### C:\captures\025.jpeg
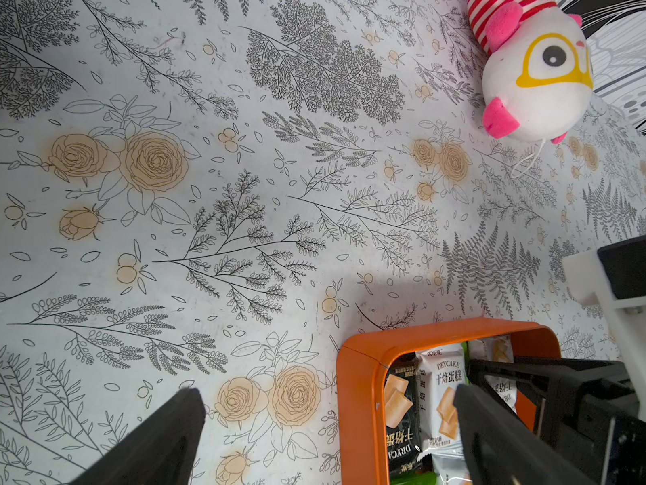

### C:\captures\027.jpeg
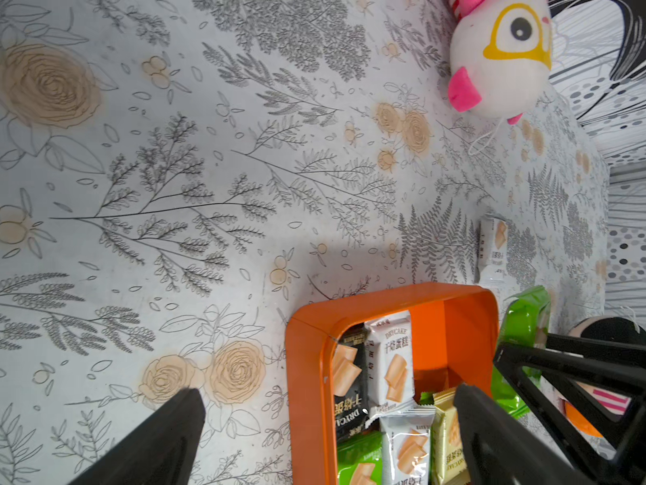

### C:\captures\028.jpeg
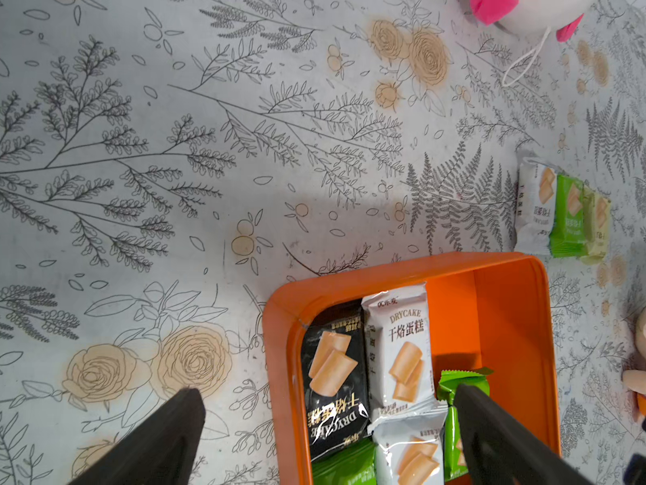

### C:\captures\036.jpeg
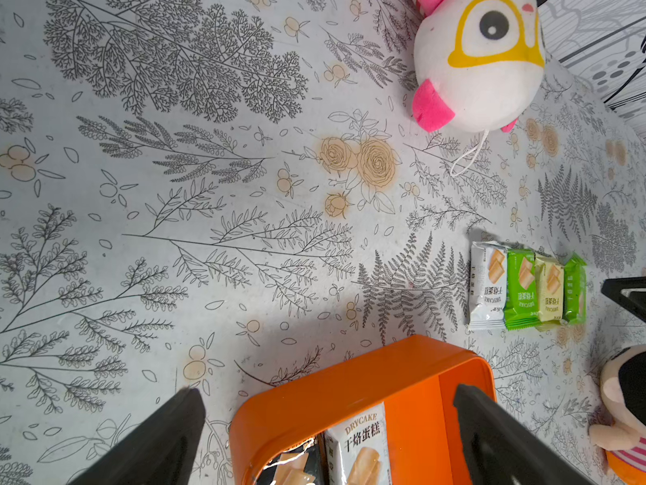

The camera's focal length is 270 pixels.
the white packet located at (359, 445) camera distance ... 180 millimeters
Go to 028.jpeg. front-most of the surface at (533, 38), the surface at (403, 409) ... The surface at (403, 409)
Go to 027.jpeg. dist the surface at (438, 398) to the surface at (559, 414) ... 113 millimeters
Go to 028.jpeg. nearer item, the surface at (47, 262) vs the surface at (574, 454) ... The surface at (47, 262)
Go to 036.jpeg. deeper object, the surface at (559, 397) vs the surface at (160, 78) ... The surface at (559, 397)
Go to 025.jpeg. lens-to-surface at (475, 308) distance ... 278 millimeters
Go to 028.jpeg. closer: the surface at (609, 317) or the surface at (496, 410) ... The surface at (496, 410)
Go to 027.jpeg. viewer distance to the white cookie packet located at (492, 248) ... 324 millimeters
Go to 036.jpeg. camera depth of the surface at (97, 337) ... 153 millimeters
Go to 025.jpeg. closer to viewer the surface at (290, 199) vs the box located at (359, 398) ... The box located at (359, 398)
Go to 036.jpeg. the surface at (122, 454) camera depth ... 65 millimeters
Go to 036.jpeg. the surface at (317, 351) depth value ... 207 millimeters
